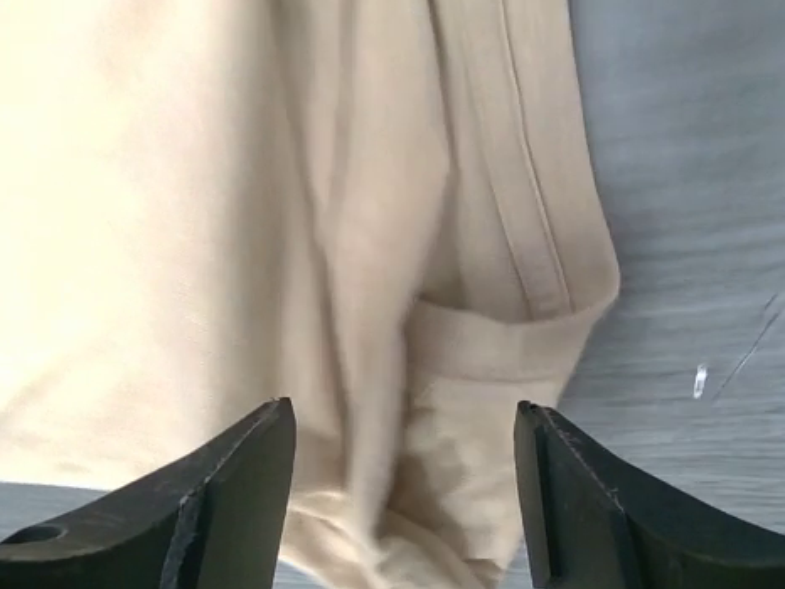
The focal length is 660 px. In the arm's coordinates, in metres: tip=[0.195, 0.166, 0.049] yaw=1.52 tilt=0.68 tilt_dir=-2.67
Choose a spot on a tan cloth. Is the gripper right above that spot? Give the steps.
Tan cloth: pixel (196, 182)
Where the gripper would land: (446, 385)
Offset right in the picture ≈ -0.062 m
Offset up in the picture ≈ 0.051 m
Picture right, in the arm's axes = (cos(yaw), sin(yaw)) = (cos(1.52), sin(1.52)) = (0.051, 0.999)
Picture up, in the arm's axes = (-sin(yaw), cos(yaw)) = (-0.999, 0.051)
Move = offset right * picture right + offset up * picture up = -0.062 * (0.051, 0.999) + 0.051 * (-0.999, 0.051) = (-0.054, -0.059) m
Goal = tip + move = (0.195, 0.166) + (-0.054, -0.059) = (0.141, 0.107) m
Length of the move = sqrt((-0.054)^2 + (-0.059)^2) = 0.080 m
Lined up (within 0.02 m)? 0.080 >= 0.02, so no
